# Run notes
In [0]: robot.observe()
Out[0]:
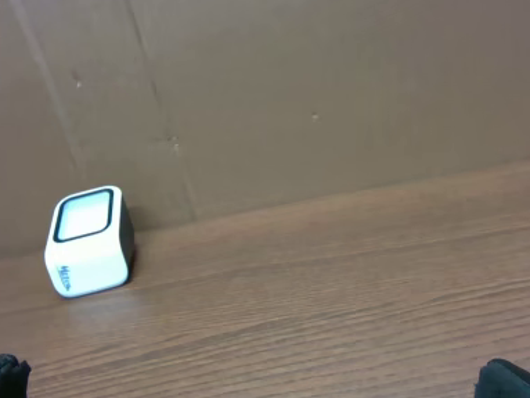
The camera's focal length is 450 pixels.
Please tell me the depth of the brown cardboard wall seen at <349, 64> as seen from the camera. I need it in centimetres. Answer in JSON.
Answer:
{"value_cm": 56.6}
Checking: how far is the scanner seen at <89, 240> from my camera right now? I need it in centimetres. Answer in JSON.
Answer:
{"value_cm": 51.8}
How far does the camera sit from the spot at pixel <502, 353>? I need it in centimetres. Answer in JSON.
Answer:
{"value_cm": 31.7}
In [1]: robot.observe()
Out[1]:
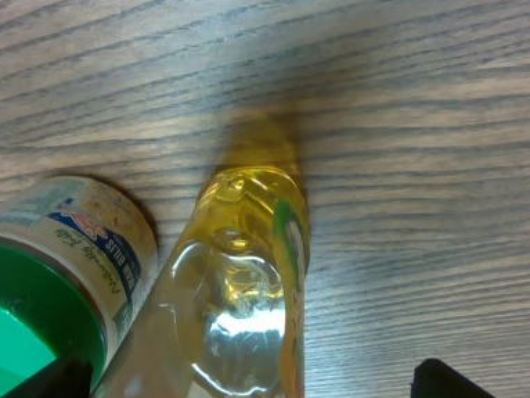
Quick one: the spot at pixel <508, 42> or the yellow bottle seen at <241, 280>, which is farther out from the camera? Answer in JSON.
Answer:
{"value": "spot at pixel <508, 42>"}
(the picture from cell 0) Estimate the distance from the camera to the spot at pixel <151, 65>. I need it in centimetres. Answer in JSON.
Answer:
{"value_cm": 58.1}
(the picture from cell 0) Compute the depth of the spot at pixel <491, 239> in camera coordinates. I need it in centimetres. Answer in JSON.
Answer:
{"value_cm": 45.1}
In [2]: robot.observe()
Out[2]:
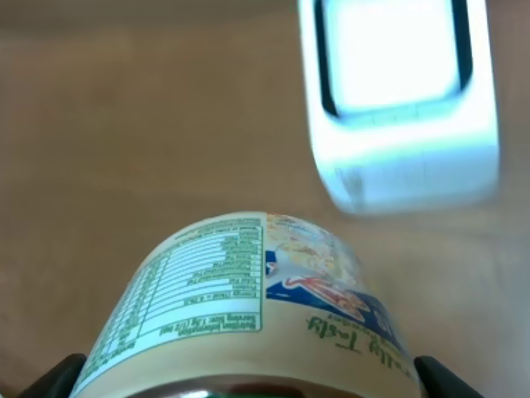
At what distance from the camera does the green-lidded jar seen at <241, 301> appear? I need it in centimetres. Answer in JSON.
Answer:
{"value_cm": 7.8}
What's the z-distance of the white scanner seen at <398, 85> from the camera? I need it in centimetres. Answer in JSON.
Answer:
{"value_cm": 21.8}
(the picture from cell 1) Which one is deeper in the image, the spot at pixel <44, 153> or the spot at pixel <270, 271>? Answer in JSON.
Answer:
{"value": "spot at pixel <44, 153>"}
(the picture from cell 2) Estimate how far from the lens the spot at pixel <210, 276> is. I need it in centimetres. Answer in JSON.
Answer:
{"value_cm": 8.5}
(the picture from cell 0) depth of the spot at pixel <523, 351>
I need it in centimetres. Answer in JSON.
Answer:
{"value_cm": 31.5}
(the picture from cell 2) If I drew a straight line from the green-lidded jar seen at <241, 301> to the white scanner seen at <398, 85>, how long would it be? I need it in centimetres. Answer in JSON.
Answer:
{"value_cm": 17.2}
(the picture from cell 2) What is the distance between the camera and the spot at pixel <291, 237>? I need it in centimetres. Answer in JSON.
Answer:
{"value_cm": 10.2}
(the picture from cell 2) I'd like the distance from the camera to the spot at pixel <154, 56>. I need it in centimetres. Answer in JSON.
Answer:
{"value_cm": 41.7}
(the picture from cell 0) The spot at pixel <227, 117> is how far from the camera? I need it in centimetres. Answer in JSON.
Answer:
{"value_cm": 60.2}
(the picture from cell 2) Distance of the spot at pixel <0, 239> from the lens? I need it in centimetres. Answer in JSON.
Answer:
{"value_cm": 41.6}
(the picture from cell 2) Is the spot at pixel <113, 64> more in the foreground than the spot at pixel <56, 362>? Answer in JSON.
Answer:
{"value": false}
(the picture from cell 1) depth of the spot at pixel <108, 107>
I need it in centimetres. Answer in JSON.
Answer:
{"value_cm": 17.5}
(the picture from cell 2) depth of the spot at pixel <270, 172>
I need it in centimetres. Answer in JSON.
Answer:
{"value_cm": 31.7}
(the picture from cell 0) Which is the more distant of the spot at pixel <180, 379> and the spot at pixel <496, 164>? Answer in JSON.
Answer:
{"value": "spot at pixel <496, 164>"}
